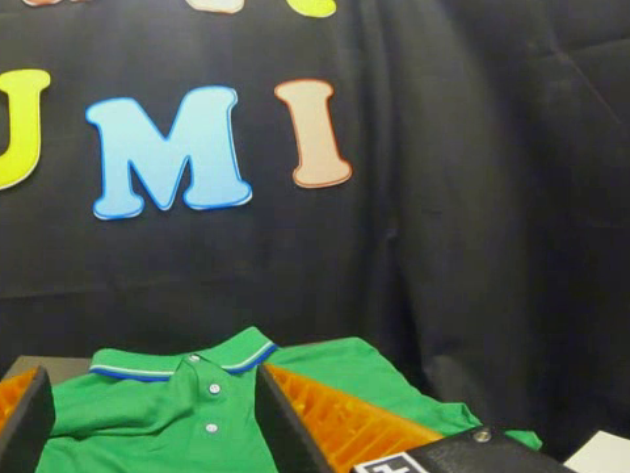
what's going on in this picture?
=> a gripper with orange-lined fingers is in front of a green polo shirt, with a black curtain behind it that has colourful letters stuck on.
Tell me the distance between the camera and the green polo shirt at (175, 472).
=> 0.221 m.
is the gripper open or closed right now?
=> it's open
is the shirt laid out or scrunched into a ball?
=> it's laid out, with a few wrinkles.
